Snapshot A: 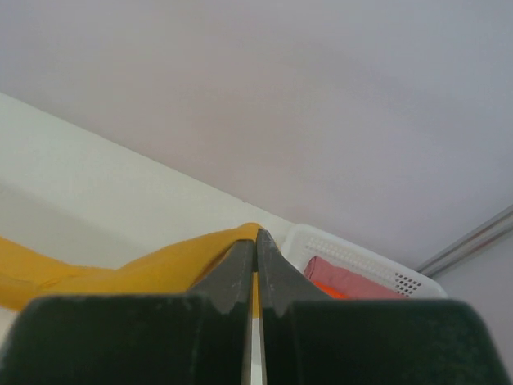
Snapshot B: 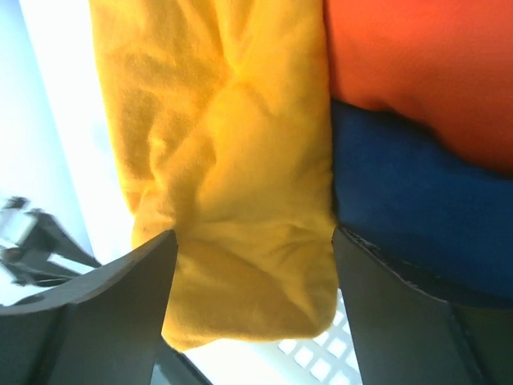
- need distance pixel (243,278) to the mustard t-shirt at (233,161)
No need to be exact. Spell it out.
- fifty-four millimetres
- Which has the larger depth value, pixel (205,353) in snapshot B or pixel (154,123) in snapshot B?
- pixel (205,353) in snapshot B
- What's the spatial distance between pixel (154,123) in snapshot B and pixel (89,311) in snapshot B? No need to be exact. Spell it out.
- ninety millimetres
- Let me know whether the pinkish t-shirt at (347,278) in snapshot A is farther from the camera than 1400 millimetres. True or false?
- false
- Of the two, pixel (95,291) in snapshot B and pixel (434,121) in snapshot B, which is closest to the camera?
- pixel (95,291) in snapshot B
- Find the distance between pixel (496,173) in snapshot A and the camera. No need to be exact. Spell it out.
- five hundred sixteen millimetres
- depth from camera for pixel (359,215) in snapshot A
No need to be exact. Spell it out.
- six hundred eighty millimetres
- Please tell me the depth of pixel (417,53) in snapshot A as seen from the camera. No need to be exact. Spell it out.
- four hundred thirty-six millimetres
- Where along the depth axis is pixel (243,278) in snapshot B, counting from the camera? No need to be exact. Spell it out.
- one hundred forty-six millimetres
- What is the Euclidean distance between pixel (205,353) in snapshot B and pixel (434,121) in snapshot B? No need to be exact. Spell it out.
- five hundred sixteen millimetres
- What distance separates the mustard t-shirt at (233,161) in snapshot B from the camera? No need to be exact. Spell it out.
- one hundred thirty-two millimetres
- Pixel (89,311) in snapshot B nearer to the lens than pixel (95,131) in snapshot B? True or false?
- true
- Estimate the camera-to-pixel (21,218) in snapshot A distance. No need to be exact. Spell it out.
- five hundred ninety millimetres
